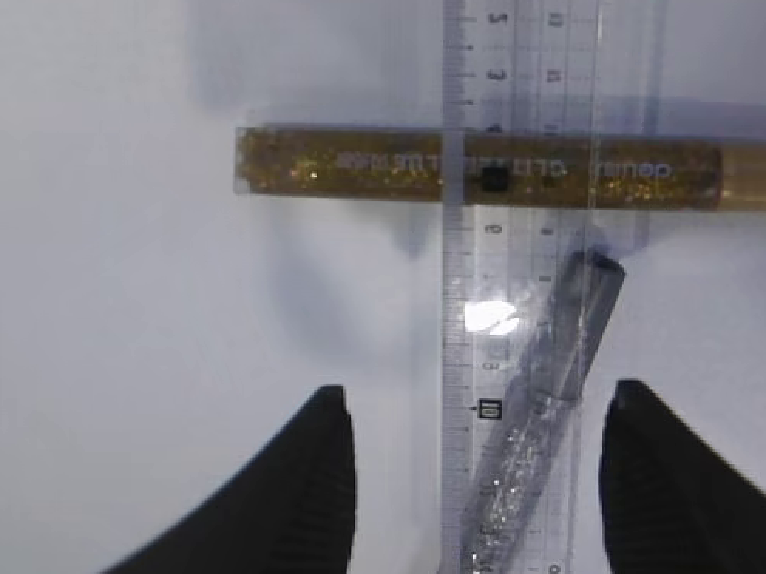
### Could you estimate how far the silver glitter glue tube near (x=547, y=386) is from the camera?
Around 0.163 m.

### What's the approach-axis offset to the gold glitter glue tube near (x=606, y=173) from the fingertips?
Around 0.042 m.

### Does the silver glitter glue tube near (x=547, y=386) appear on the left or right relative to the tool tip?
Right.

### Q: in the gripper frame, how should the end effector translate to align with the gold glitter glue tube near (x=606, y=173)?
0.027 m right; 0.024 m up.

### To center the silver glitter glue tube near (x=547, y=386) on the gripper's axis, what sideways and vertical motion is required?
0.017 m right; 0.022 m down.

